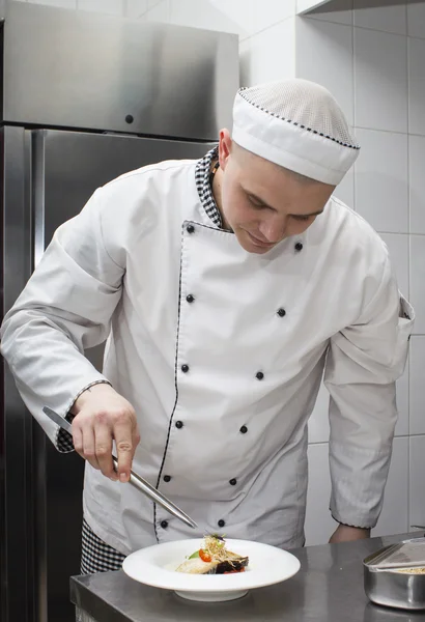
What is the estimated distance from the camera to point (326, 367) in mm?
1780

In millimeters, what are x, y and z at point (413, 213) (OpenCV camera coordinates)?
(601, -294, 2553)

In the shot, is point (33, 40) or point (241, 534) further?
point (33, 40)

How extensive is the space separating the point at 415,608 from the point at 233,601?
243 mm

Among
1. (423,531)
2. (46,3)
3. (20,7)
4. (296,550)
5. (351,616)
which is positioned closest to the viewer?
(351,616)

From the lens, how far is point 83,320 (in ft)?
5.29

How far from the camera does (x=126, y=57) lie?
2.43 m

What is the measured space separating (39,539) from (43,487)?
0.15 meters

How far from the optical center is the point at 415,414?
2.56m

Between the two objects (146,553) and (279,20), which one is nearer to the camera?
(146,553)

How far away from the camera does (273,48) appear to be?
248cm

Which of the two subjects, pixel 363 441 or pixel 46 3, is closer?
pixel 363 441

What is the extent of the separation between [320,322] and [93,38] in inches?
47.6

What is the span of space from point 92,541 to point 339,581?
620 mm

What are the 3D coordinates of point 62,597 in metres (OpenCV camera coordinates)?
(-0.41, 0.78, 2.32)

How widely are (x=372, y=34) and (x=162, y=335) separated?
1.35 m

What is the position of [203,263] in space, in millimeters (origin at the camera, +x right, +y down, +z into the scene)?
(-16, -88, 1583)

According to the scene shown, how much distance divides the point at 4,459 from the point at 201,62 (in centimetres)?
128

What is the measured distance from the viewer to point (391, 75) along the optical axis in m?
2.52

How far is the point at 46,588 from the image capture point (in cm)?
231

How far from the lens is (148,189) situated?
1597mm

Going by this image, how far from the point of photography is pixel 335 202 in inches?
67.4

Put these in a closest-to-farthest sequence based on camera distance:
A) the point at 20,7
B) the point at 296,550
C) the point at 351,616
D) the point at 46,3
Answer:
1. the point at 351,616
2. the point at 296,550
3. the point at 20,7
4. the point at 46,3
